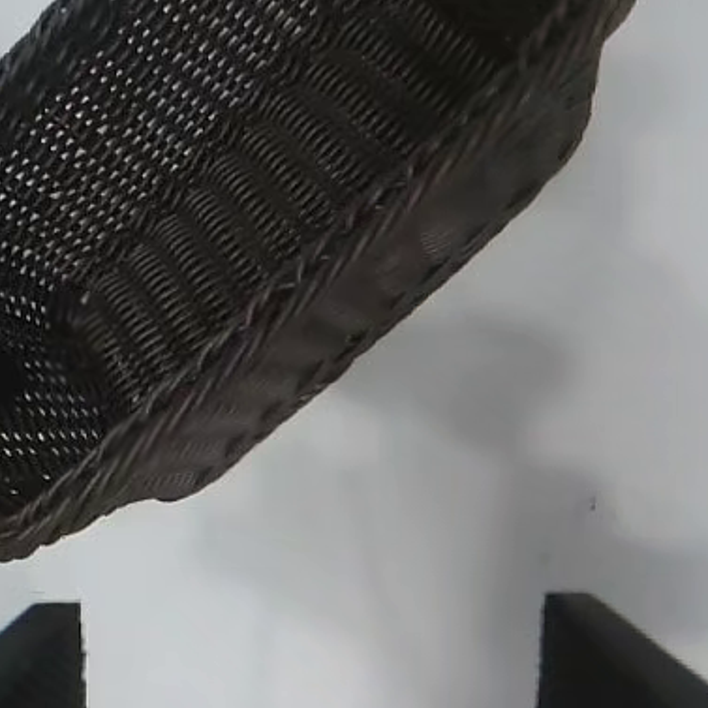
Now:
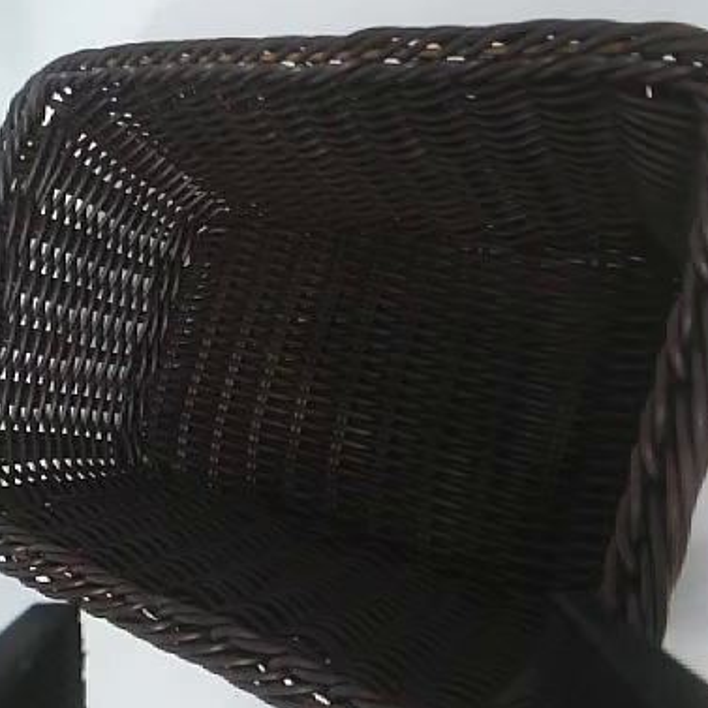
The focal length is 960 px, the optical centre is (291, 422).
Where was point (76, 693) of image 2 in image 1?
on the gripper
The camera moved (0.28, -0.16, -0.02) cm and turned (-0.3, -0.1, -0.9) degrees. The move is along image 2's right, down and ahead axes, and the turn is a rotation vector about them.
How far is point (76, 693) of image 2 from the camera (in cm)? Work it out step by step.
Same point in image 1: it moves with the camera, so can't triangulate
Estimated depth ≈ 11.7 cm
